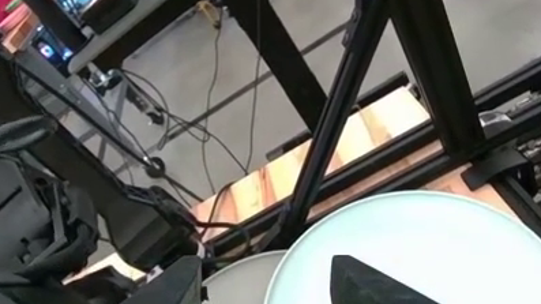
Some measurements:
What about the light blue plate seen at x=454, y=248, within 20 inches of the jaw tips? Reply YES or NO. Answer: YES
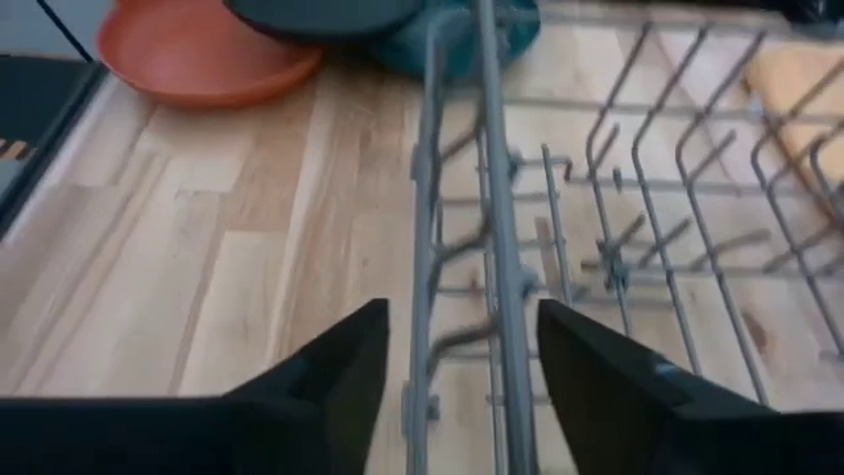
What about the orange plate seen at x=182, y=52, within 20 inches of the jaw tips? Reply YES or NO. Answer: YES
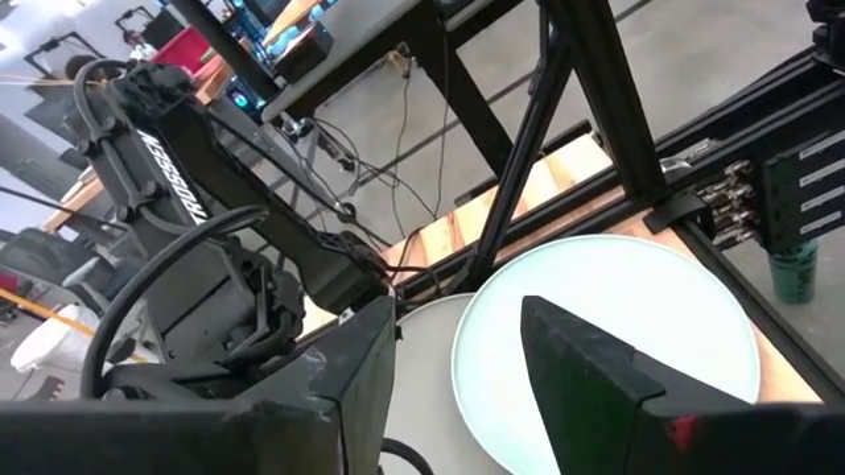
What about the light blue plate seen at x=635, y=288, within 20 inches of the jaw tips? Reply YES or NO. Answer: YES
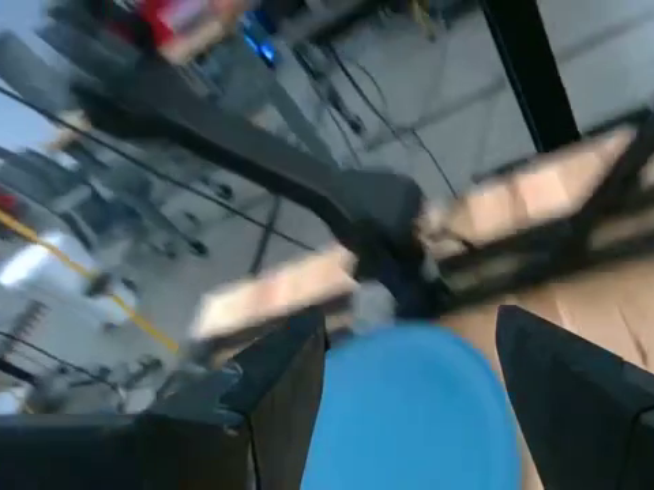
What about the light blue plate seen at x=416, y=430, within 30 inches of the jaw tips? Reply YES or NO. Answer: YES
